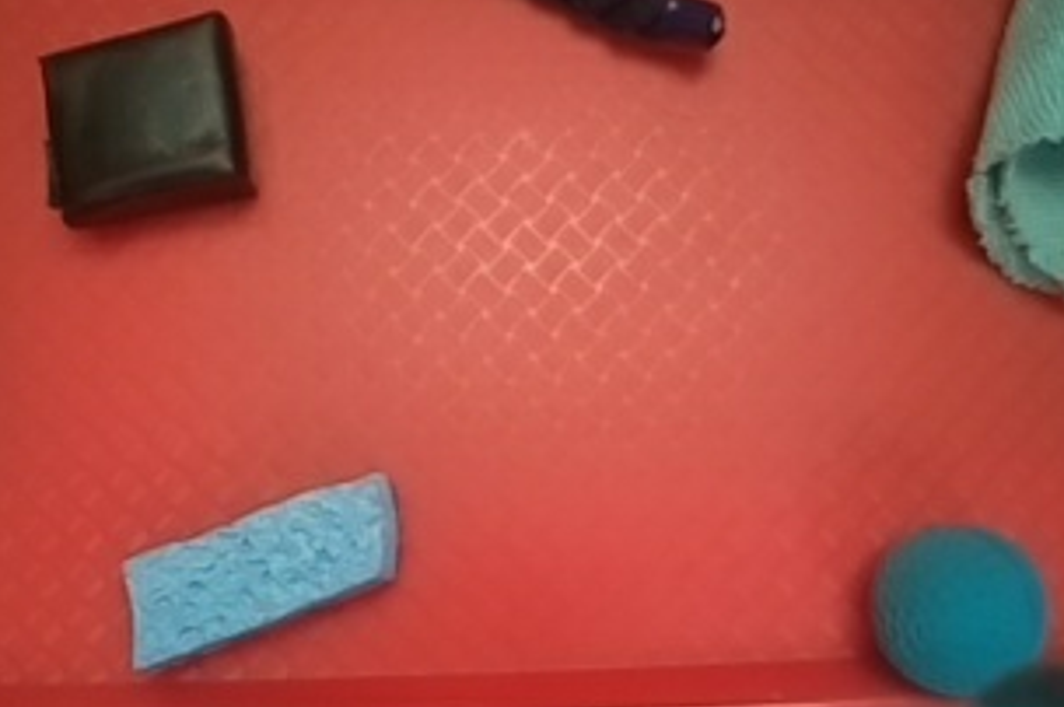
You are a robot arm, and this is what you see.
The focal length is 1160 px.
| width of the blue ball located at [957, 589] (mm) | 41 |
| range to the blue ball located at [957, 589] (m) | 0.274 |
